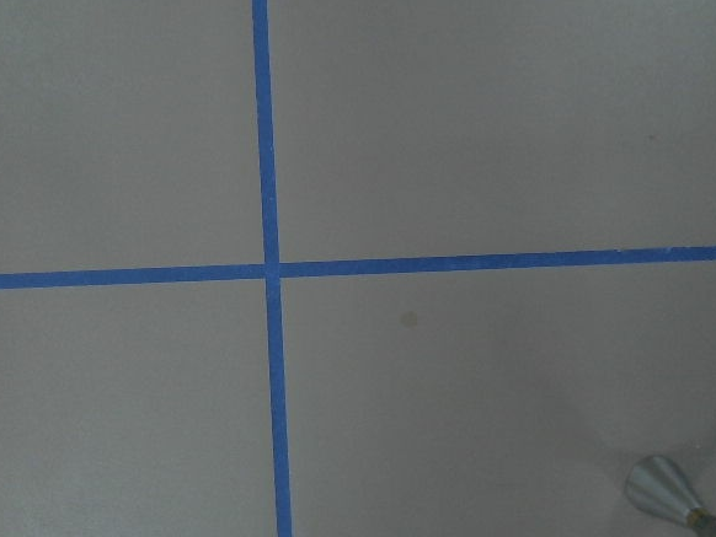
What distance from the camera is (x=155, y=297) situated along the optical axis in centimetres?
38.4

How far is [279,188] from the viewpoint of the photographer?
0.383 meters

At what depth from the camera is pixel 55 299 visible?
15.08 inches

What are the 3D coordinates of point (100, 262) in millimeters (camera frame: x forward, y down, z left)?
(383, -4, 172)

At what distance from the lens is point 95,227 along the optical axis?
0.382m

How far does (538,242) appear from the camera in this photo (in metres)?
0.387

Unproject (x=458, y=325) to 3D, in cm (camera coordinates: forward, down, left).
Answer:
(38.8, 3.8, -6.8)

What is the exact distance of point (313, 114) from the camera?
38.2 cm

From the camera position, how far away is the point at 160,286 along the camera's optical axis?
1.259ft

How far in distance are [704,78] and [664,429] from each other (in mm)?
241

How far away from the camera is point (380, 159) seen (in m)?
0.383

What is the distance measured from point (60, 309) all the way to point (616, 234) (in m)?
0.378

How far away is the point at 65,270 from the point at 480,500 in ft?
1.056

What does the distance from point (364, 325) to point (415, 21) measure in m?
0.205

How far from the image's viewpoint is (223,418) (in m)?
0.387

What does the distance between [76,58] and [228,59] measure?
0.100 m

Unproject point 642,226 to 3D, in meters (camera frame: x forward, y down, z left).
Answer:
(0.387, -0.028, -0.193)

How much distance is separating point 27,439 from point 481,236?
1.104ft
